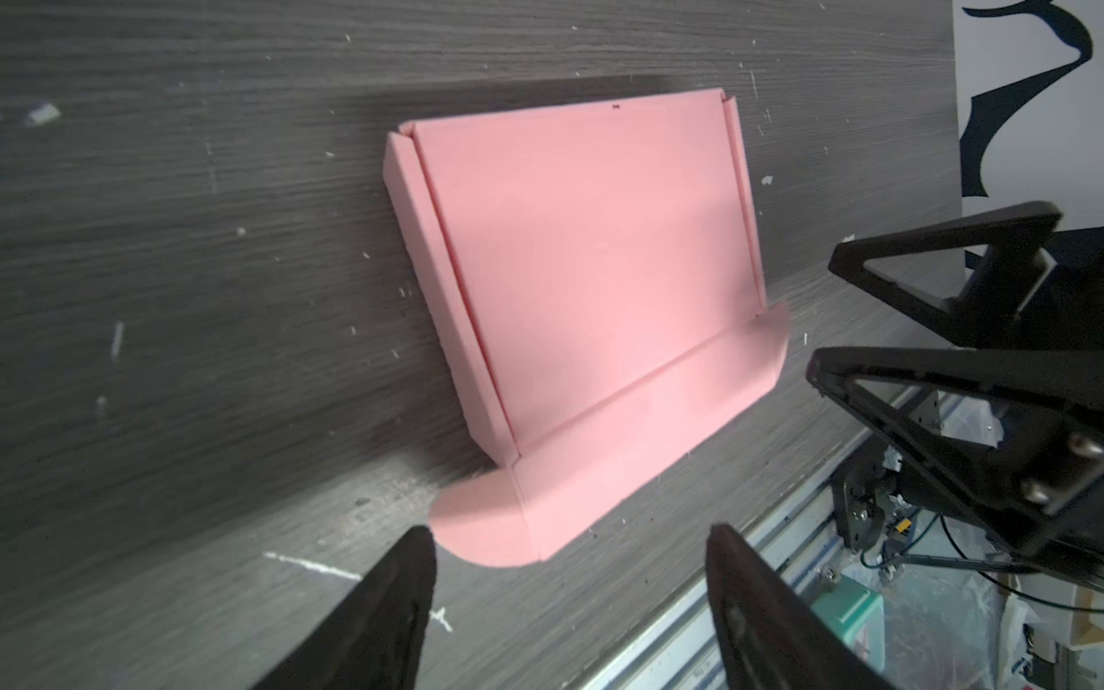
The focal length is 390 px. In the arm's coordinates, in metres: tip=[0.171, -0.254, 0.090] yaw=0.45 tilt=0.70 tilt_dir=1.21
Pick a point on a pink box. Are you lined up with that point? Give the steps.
Pink box: at (577, 217)
Spot straight below the gripper: (510, 501)
Gap right in the image ≈ 0.023 m
Gap up in the image ≈ 0.088 m
Image right, in the arm's axes = (cos(yaw), sin(yaw)) = (cos(0.45), sin(0.45)) = (0.900, 0.435)
Image up, in the arm's axes = (-sin(yaw), cos(yaw)) = (-0.435, 0.900)
Move = gap right × image right + gap up × image up = 0.023 × (0.900, 0.435) + 0.088 × (-0.435, 0.900) = (-0.018, 0.089) m
Goal = tip + move = (0.171, -0.254) + (-0.018, 0.089) = (0.153, -0.165) m
Distance to move = √((-0.018)² + 0.089²) = 0.091 m
Lined up (within 0.02 m)? 0.091 ≥ 0.02, so no
